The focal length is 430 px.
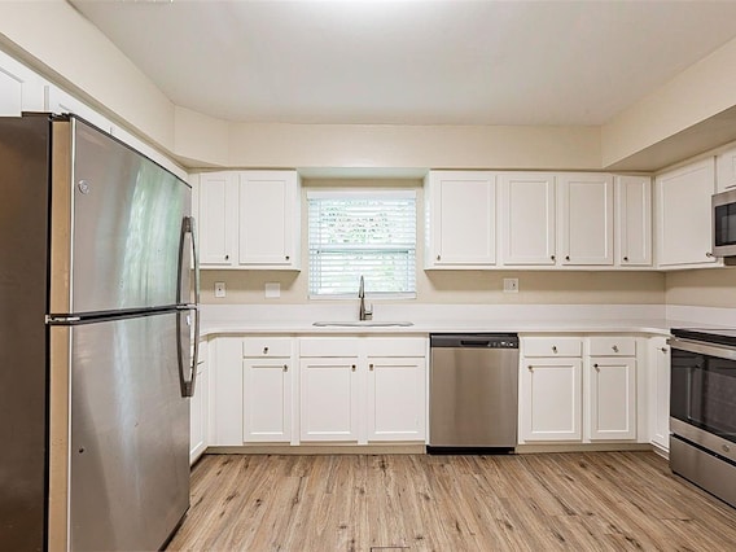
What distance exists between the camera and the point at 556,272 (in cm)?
366

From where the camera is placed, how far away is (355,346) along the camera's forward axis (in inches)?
121

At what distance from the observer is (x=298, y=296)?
3.68 meters

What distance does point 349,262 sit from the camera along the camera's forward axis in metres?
3.75

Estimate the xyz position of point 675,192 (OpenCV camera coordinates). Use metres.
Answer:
(2.25, -0.61, 3.15)

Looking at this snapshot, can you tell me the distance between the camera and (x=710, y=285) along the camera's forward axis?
3.16 meters

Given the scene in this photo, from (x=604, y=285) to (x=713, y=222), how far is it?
1091 mm

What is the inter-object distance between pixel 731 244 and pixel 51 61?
3.59 metres

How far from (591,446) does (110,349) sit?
315 centimetres

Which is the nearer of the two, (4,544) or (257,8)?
(4,544)

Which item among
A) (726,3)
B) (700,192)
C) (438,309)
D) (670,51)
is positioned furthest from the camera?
(438,309)

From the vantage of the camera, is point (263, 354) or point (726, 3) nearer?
point (726, 3)

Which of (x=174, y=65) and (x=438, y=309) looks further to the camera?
(x=438, y=309)

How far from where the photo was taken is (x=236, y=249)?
3.36m

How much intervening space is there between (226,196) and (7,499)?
2436 millimetres

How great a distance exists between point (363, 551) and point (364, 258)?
227cm

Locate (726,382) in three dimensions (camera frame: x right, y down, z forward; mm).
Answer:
(1965, 586, 2361)

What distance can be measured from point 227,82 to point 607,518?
323 centimetres

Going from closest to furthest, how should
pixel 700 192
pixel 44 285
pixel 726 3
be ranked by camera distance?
pixel 44 285 → pixel 726 3 → pixel 700 192

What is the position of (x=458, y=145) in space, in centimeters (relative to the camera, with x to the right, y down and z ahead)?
(69, -100, 334)

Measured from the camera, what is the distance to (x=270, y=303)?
144 inches

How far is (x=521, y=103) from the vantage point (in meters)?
2.93

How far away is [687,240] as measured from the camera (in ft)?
9.95
